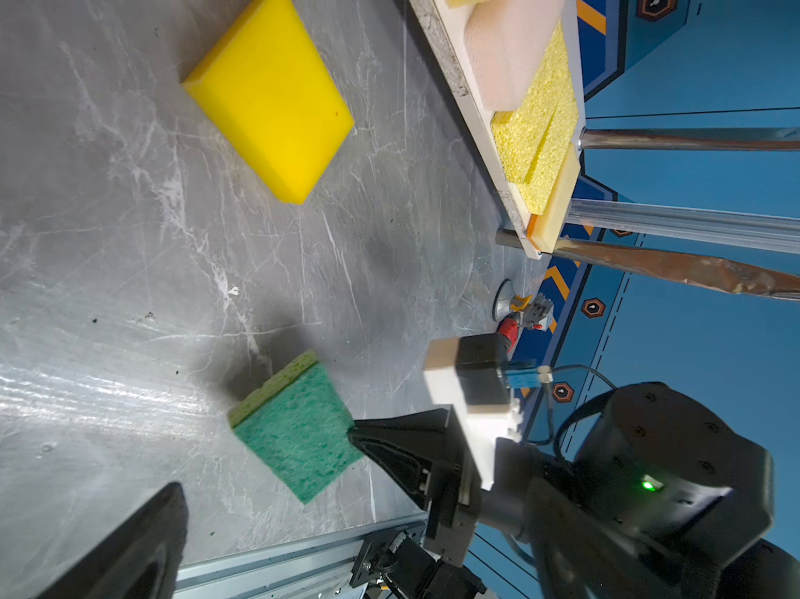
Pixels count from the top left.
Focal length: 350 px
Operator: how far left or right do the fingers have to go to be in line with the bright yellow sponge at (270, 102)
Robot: Left 4.6 centimetres.
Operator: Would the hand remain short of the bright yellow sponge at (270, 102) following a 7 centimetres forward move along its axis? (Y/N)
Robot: Y.
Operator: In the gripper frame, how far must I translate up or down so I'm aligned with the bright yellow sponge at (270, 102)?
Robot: Up 9.5 centimetres.
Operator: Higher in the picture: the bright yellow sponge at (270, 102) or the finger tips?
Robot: The bright yellow sponge at (270, 102).
